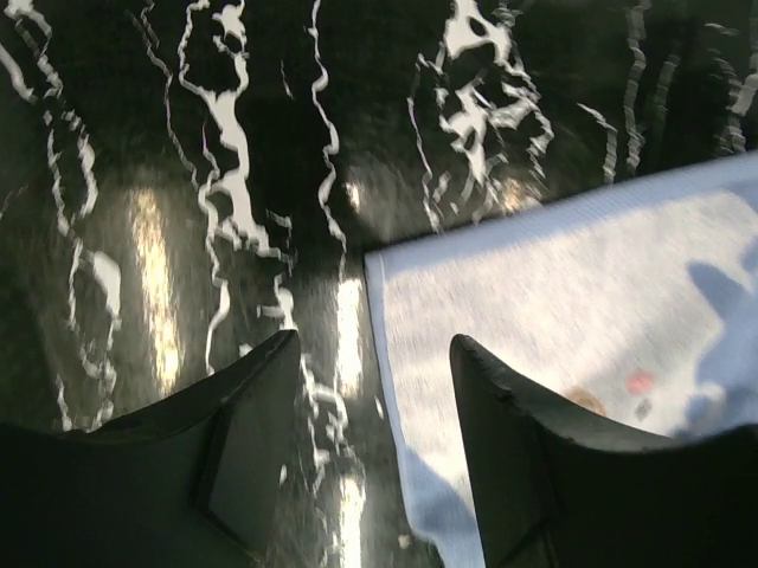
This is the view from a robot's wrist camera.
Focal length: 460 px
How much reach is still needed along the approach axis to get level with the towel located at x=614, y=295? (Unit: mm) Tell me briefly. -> 73 millimetres or so.
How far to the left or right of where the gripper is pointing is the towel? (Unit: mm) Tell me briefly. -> 124 millimetres to the right or so.
